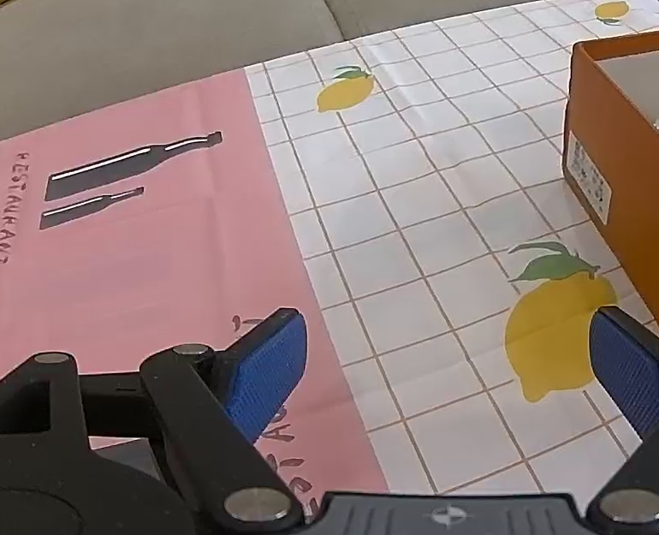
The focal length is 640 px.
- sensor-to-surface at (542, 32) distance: 0.630 metres
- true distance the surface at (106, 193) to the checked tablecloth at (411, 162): 0.269 metres
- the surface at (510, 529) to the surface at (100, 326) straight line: 0.418 metres
